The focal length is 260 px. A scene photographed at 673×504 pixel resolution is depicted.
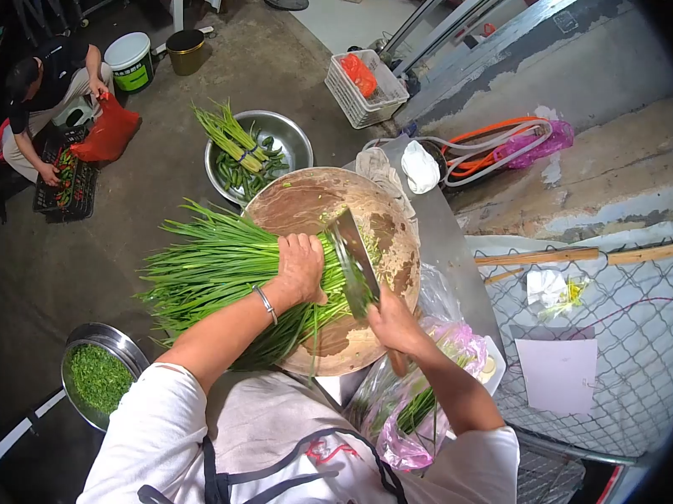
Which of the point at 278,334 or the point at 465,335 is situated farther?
the point at 465,335

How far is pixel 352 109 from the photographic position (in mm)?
1499

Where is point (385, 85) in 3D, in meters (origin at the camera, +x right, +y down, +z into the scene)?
(0.366, -1.159, 1.526)

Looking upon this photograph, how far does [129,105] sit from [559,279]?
2.285m

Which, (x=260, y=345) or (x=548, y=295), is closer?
(x=260, y=345)

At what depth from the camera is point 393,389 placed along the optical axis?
1.832 ft

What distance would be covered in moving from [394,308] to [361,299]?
0.088m

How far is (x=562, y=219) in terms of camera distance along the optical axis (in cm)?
60.0

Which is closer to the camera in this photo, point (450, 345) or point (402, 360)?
point (402, 360)

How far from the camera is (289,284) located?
389mm

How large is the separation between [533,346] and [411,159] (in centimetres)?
95.7

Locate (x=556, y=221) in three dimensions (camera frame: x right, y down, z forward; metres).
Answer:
(0.731, -0.095, 0.624)

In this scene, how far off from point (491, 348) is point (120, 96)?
2.141m

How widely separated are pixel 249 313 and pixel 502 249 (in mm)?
942

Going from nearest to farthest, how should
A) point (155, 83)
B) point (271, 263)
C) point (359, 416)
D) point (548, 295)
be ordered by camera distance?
point (271, 263)
point (359, 416)
point (548, 295)
point (155, 83)

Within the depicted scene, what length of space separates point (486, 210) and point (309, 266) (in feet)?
3.062

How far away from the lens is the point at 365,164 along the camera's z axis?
70.6 centimetres

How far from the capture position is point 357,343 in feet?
1.891

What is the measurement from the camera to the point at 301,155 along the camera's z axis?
1393 mm

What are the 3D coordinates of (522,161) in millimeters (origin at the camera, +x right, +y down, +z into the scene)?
(926, -436, 983)

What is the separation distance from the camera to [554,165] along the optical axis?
79.4 cm

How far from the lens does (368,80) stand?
132.3 cm

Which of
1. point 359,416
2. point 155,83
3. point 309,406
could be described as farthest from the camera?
point 155,83
